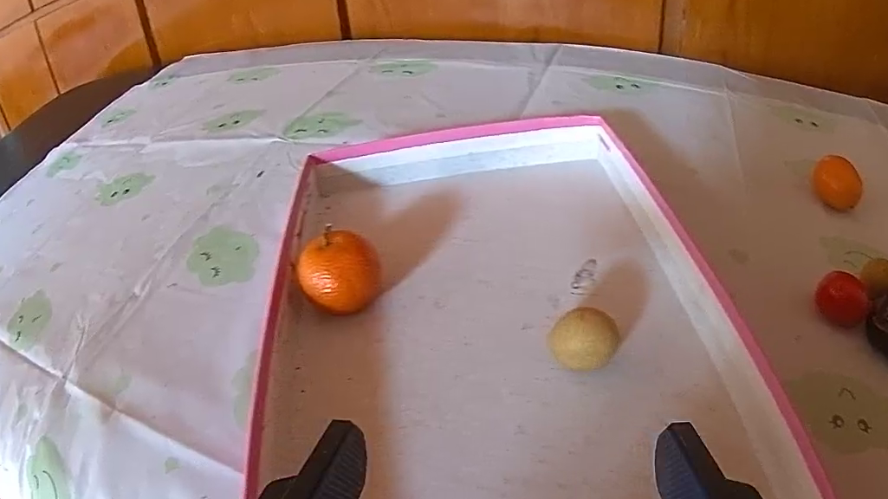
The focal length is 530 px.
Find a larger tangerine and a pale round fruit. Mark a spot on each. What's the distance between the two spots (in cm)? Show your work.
Larger tangerine: pixel (339, 270), depth: about 22.7 cm
Pale round fruit: pixel (583, 338), depth: about 20.8 cm
Difference in the image plane: about 10.8 cm
Depth difference = 22.7 - 20.8 = 1.9 cm
Total distance = sqrt(difference in the image plane^2 + depth difference^2) = sqrt(10.8^2 + 1.9^2) = 11.0 cm
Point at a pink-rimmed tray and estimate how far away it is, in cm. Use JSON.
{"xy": [696, 280], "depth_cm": 23.0}
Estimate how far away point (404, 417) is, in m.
0.207
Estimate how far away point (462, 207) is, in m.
0.306
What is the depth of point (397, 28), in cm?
57.0
